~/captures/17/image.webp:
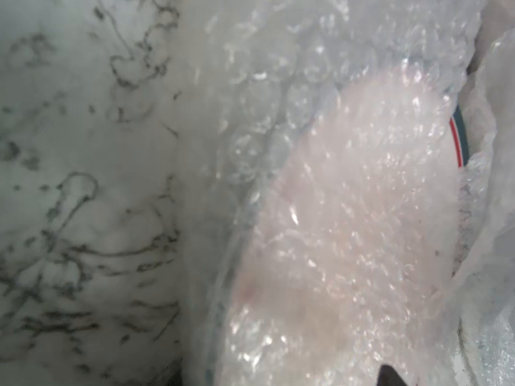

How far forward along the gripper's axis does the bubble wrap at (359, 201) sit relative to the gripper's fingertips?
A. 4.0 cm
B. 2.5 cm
A

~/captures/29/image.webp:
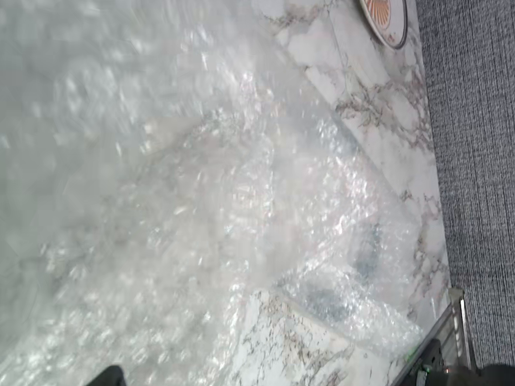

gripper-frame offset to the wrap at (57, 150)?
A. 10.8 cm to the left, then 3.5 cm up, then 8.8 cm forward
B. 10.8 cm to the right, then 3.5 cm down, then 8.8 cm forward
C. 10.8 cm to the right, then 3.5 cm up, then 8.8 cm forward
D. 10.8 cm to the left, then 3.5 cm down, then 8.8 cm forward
A

